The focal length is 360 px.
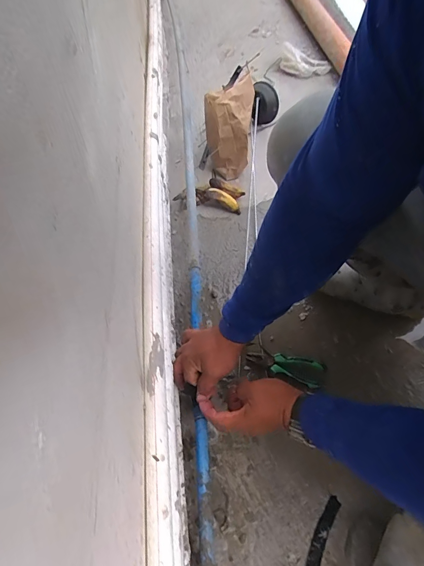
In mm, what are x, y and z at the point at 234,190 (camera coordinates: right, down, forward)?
(62, -252, 985)

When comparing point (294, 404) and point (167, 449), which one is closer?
point (167, 449)

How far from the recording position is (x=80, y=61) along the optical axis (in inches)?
9.90

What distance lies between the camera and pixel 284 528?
0.584m

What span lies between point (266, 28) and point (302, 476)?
5.962 ft

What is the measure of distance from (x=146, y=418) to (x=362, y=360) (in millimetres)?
517

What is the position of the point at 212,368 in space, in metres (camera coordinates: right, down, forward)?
(0.001, 0.129, 0.548)

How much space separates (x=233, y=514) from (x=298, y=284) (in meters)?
0.404

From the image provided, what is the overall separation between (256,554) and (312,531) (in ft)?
0.317

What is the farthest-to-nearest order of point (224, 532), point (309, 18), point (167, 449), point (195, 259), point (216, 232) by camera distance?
point (309, 18) > point (216, 232) > point (195, 259) > point (224, 532) > point (167, 449)

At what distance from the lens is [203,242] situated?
91.2cm

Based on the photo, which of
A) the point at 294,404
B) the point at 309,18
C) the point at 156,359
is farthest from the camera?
the point at 309,18

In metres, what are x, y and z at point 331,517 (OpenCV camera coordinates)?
(0.196, 0.383, 0.589)

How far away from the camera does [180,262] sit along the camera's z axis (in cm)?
89.1

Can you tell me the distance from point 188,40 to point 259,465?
1.511m

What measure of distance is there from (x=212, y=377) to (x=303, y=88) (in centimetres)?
126.0

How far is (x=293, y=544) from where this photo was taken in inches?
22.51

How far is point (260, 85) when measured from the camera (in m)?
1.114

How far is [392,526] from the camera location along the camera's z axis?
552 mm

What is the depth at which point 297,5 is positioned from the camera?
174.0 centimetres

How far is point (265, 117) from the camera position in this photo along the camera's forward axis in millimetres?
1149

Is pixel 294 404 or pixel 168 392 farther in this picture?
pixel 294 404

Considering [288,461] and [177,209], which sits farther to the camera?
[177,209]
